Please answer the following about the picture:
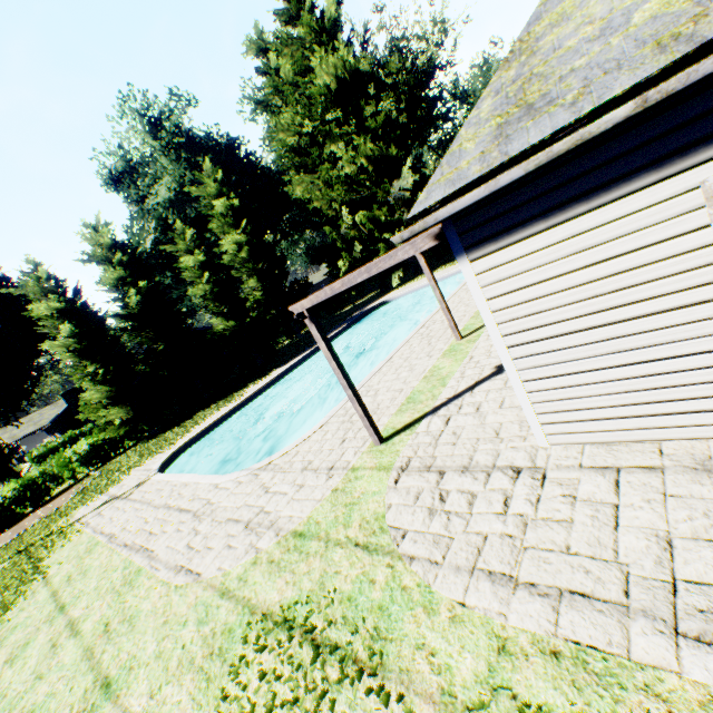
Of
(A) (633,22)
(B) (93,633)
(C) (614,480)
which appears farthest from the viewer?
(B) (93,633)

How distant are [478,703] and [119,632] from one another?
5920 millimetres

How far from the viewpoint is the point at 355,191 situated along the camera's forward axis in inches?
1186

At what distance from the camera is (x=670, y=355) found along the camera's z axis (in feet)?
11.7

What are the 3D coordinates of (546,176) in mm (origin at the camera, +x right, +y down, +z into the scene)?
(1824, -1728, 3424)

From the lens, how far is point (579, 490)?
12.9 feet

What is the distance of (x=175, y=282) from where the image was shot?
133 feet

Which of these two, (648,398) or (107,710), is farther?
(107,710)

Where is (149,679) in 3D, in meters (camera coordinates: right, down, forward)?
(-2.62, 4.09, 4.52)

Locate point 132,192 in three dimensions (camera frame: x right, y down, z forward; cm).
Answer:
(-2322, -1700, 3688)

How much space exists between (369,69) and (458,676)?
33.2 meters

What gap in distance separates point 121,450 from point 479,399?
25.8 metres

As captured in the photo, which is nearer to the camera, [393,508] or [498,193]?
[498,193]

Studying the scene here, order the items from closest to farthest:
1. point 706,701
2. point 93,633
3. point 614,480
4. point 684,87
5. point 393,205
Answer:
1. point 706,701
2. point 684,87
3. point 614,480
4. point 93,633
5. point 393,205

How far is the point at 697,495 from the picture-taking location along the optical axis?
10.7 ft

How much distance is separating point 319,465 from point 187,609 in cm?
321

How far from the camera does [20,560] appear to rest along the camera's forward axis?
39.0 ft

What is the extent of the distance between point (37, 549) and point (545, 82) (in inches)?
701

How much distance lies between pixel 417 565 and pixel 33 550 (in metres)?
15.0

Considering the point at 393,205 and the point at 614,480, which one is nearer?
the point at 614,480

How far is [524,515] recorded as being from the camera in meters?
3.99

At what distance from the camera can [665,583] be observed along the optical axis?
9.17ft

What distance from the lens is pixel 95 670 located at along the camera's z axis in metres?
5.19
